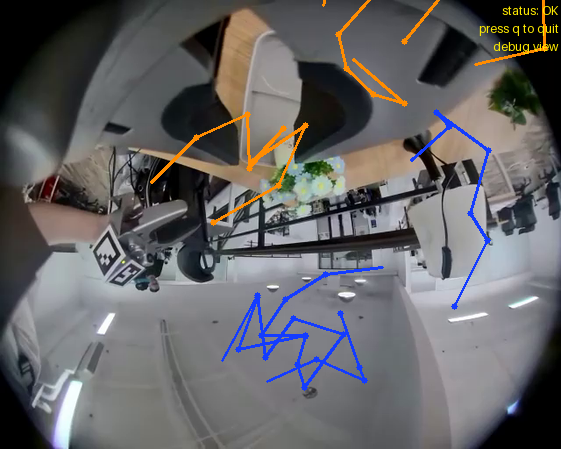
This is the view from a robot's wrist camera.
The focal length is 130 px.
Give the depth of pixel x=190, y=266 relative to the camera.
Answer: 48.9 cm.
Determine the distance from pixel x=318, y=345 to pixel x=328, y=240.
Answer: 353.0 cm.
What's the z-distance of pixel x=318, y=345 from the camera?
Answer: 256.8 cm.
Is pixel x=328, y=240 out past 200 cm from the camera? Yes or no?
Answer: No.
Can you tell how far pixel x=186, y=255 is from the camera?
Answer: 47.8 cm.
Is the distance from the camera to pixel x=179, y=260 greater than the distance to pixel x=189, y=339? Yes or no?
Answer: No.
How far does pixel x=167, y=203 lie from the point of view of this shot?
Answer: 16.1 cm.
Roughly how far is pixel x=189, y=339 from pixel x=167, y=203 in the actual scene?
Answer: 448.1 cm.
